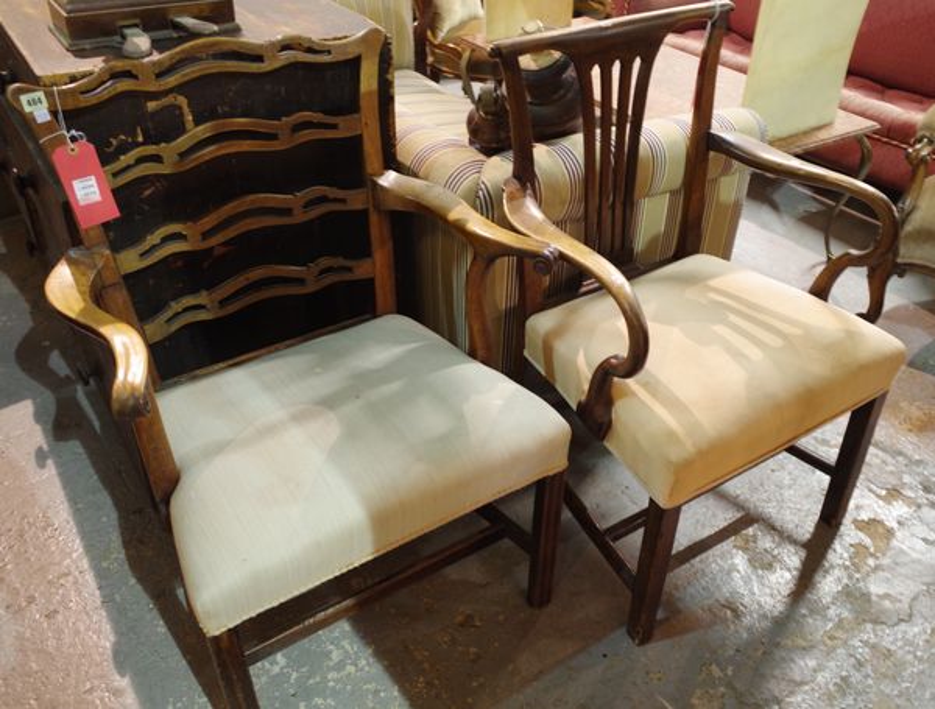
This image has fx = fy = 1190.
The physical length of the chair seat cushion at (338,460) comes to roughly two feet.
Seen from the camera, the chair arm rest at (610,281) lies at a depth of five feet.
